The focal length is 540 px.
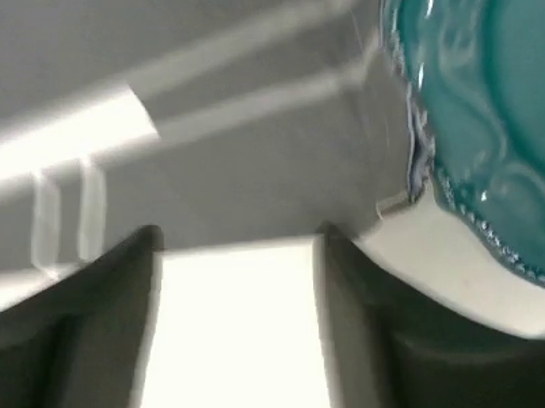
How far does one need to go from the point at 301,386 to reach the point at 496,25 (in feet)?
0.746

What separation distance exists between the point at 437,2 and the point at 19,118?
0.928ft

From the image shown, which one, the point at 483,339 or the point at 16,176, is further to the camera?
the point at 16,176

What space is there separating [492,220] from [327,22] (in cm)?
11.3

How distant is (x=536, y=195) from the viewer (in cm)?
22.1

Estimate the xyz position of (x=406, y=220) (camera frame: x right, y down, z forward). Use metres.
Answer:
(0.064, 0.007, 0.260)

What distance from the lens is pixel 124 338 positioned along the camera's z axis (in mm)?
107

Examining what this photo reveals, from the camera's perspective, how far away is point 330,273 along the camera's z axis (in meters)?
0.120

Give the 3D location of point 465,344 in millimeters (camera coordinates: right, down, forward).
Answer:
(24, 18, 69)

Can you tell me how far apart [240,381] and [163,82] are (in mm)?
194

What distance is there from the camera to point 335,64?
24.1 cm

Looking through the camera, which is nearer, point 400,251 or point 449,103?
point 449,103

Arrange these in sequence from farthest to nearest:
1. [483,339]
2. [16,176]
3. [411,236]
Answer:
[16,176], [411,236], [483,339]

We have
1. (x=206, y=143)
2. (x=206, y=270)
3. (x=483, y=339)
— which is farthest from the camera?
(x=206, y=270)

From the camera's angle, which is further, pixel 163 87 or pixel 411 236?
pixel 163 87

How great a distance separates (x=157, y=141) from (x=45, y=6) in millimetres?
110

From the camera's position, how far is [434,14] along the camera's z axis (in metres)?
0.216

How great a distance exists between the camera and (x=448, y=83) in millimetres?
221

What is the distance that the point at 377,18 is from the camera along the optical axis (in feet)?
0.742

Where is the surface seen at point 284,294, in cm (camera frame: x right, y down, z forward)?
(0.6, 5.1, 31.0)

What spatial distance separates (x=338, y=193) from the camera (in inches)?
10.38

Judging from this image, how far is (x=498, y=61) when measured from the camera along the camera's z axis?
0.698ft

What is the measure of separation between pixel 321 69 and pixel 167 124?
0.102m
